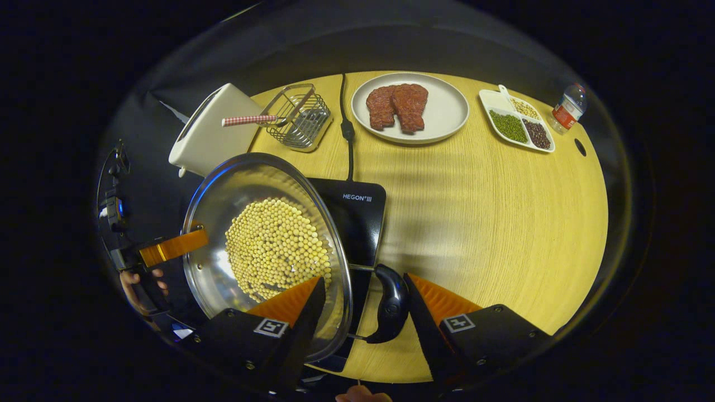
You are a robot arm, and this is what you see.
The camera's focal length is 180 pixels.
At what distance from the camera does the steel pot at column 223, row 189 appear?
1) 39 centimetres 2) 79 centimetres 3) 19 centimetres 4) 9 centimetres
3) 19 centimetres
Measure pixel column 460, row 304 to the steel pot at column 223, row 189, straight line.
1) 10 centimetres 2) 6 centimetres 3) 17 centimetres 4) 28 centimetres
4) 28 centimetres
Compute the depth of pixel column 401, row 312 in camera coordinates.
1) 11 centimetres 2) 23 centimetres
1) 11 centimetres
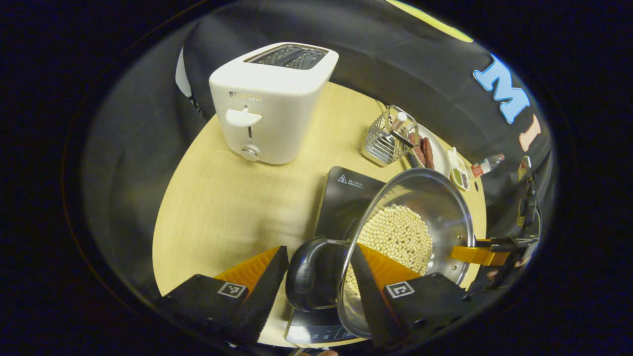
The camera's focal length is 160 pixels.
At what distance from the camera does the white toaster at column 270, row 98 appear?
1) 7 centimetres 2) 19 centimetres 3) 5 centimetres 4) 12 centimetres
4) 12 centimetres
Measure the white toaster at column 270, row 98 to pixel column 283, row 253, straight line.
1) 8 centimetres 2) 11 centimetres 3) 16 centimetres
3) 16 centimetres
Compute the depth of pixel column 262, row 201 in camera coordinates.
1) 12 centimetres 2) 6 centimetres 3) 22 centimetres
3) 22 centimetres
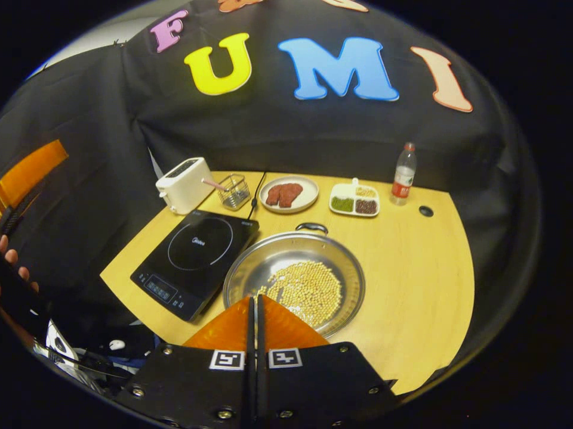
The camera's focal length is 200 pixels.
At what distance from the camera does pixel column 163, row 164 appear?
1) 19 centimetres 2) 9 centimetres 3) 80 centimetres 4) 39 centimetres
3) 80 centimetres
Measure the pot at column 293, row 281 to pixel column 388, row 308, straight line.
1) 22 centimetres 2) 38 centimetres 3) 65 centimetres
1) 22 centimetres
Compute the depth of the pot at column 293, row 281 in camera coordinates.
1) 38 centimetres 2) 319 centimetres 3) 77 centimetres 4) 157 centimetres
1) 38 centimetres
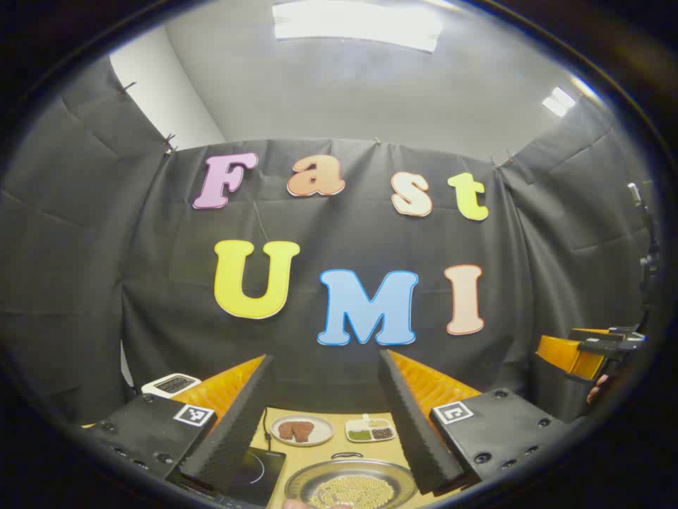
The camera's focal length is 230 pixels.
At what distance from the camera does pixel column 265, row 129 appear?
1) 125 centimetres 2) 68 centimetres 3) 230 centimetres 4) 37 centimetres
3) 230 centimetres
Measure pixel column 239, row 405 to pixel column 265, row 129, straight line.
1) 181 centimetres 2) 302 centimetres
2) 302 centimetres
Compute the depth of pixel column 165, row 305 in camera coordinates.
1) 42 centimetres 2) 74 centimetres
2) 74 centimetres
